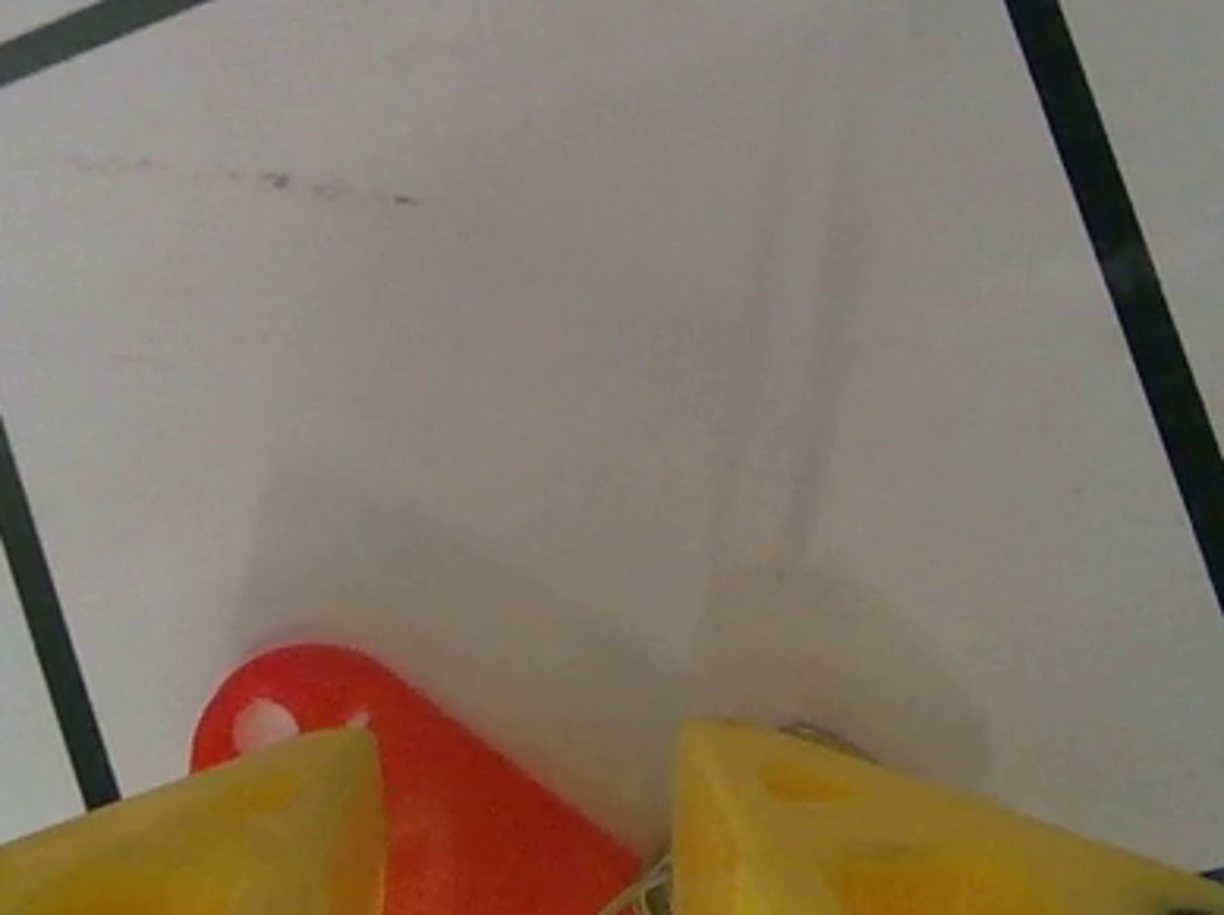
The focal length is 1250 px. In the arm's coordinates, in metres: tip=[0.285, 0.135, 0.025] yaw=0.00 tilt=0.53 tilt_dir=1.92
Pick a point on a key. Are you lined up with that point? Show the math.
Key: at (442, 853)
Where the gripper would land: (560, 730)
Gap right in the picture ≈ -0.010 m
Gap up in the picture ≈ -0.010 m
Picture right, in the arm's axes = (cos(yaw), sin(yaw)) = (cos(0.00), sin(0.00)) = (1.000, 0.000)
Picture up, in the arm's axes = (-sin(yaw), cos(yaw)) = (0.000, 1.000)
Move = gap right · picture right + gap up · picture up = -0.010 · (1.000, 0.000) + (-0.010) · (0.000, 1.000) = (-0.010, -0.010) m
Goal = tip + move = (0.285, 0.135) + (-0.010, -0.010) = (0.275, 0.125) m
Distance to move = √((-0.010)² + (-0.010)²) = 0.014 m
Lined up (within 0.02 m)? 0.014 < 0.02, so yes
